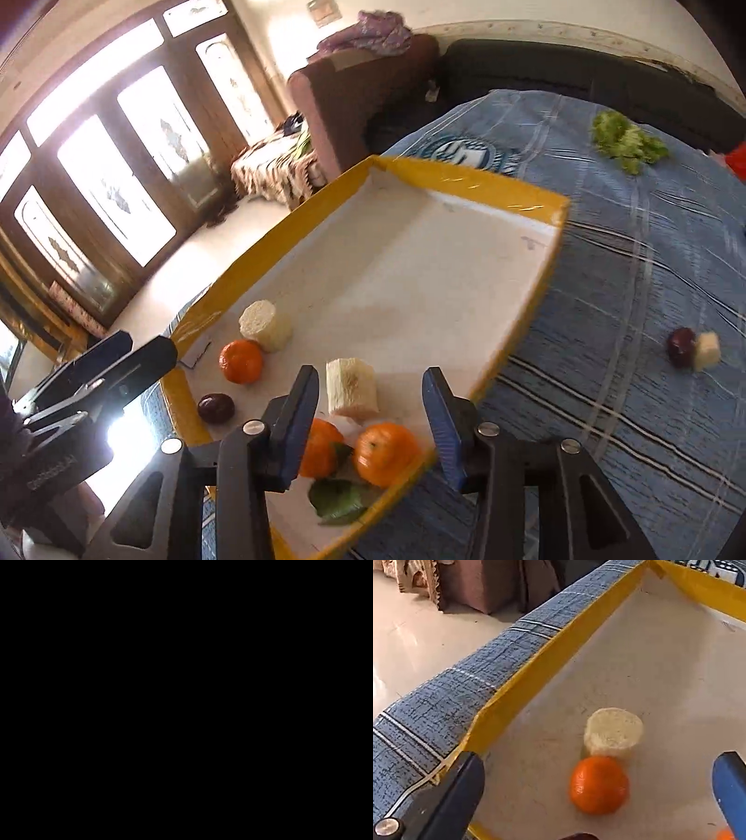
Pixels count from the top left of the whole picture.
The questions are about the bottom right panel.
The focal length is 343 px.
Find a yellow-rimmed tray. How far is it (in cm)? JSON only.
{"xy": [546, 650], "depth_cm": 24.0}
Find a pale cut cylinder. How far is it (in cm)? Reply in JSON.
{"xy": [613, 732], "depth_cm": 20.6}
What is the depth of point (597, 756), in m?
0.202
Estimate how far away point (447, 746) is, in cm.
21.1
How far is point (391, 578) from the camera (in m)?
1.785
